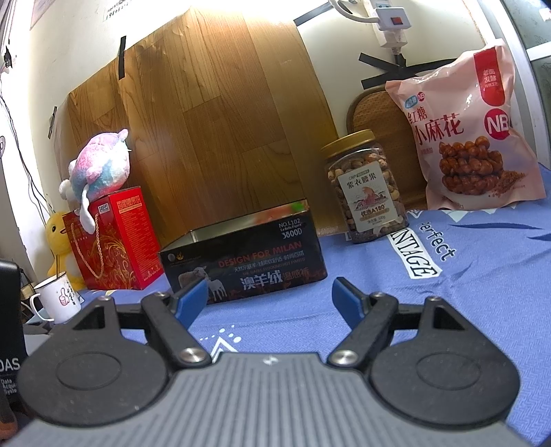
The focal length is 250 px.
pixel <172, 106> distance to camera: 0.45 m
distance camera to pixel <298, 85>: 0.39 m
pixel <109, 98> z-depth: 0.48 m
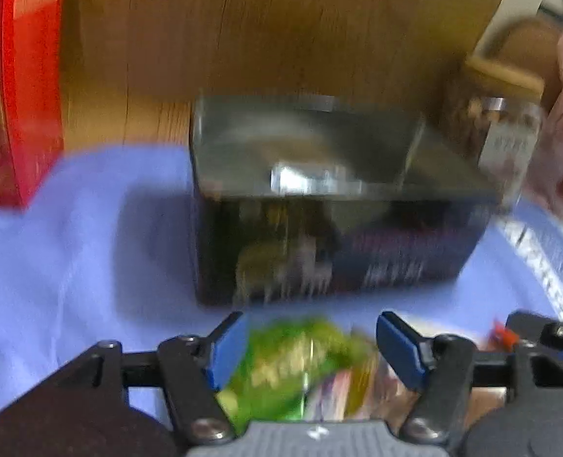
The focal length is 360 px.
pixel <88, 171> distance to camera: 0.28 m
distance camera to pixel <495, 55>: 0.32 m
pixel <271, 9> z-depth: 0.28 m
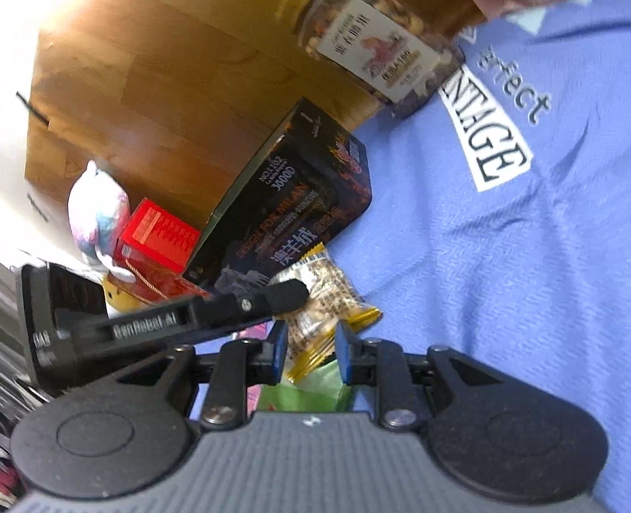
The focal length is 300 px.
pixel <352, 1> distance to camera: 0.17 m
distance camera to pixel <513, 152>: 0.12 m
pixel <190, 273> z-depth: 0.30 m
